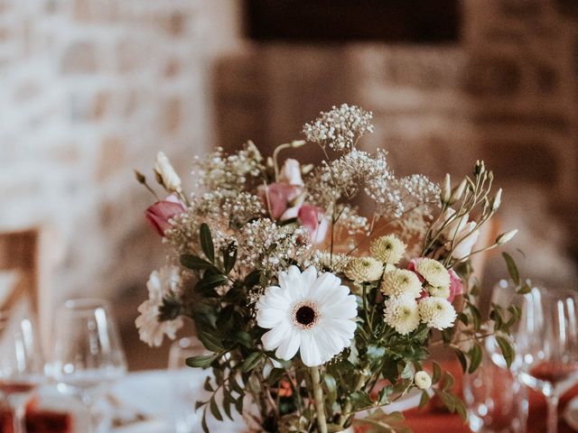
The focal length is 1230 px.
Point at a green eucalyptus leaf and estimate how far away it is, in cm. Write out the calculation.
Position in the image: (196, 262)
Edges: (180, 258), (218, 269)
Size in the image = √((218 − 180)² + (269 − 258)²) = 40 px
Physical size ≈ 3.8 cm
Depth = focal length × physical size ÷ size in the image = 1230 × 3.8 ÷ 40 = 116.8 cm
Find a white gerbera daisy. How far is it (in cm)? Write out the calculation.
Position in the image: (307, 316)
Edges: (256, 309), (354, 322)
Size in the image = √((354 − 256)² + (322 − 309)²) = 99 px
Physical size ≈ 8.8 cm
Depth = focal length × physical size ÷ size in the image = 1230 × 8.8 ÷ 99 = 109.3 cm
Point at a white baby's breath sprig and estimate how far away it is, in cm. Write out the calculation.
Position in the image: (340, 127)
Edges: (305, 135), (370, 119)
Size in the image = √((370 − 305)² + (135 − 119)²) = 67 px
Physical size ≈ 6.3 cm
Depth = focal length × physical size ÷ size in the image = 1230 × 6.3 ÷ 67 = 115.7 cm
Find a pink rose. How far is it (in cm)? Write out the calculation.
Position in the image: (282, 200)
Edges: (259, 192), (300, 206)
Size in the image = √((300 − 259)² + (206 − 192)²) = 43 px
Physical size ≈ 4.3 cm
Depth = focal length × physical size ÷ size in the image = 1230 × 4.3 ÷ 43 = 123.0 cm
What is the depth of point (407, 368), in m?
1.157
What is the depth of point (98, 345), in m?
1.502
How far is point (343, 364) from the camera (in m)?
1.139
